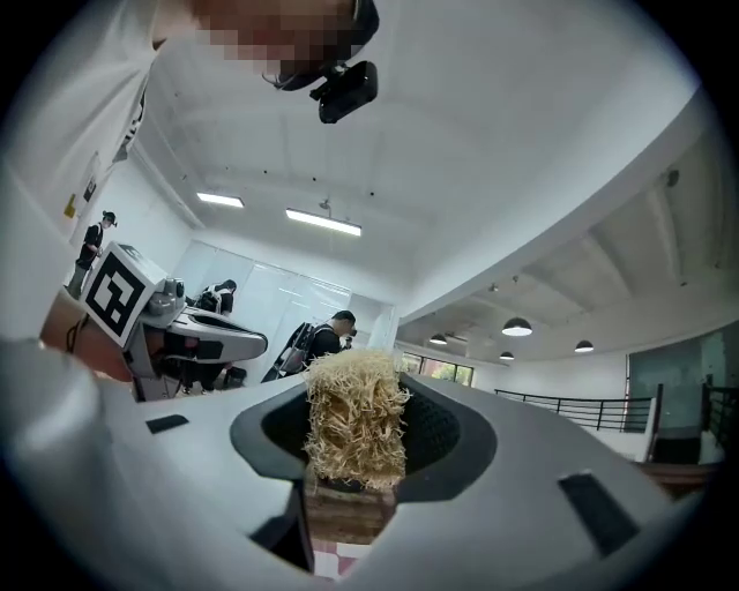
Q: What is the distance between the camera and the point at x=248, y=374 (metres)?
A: I'd say 2.76 m.
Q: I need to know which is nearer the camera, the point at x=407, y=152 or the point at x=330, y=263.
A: That would be the point at x=407, y=152.
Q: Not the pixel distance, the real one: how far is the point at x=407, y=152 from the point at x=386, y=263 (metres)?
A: About 2.16 m.
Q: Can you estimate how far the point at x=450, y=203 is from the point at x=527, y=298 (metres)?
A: Around 3.52 m, point to point.
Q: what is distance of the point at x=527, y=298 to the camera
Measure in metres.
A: 3.63 m.
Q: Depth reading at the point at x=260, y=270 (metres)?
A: 3.41 m from the camera.
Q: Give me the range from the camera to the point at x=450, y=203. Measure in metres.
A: Maybe 2.42 m.
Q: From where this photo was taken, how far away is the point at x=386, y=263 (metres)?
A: Roughly 3.72 m from the viewpoint.
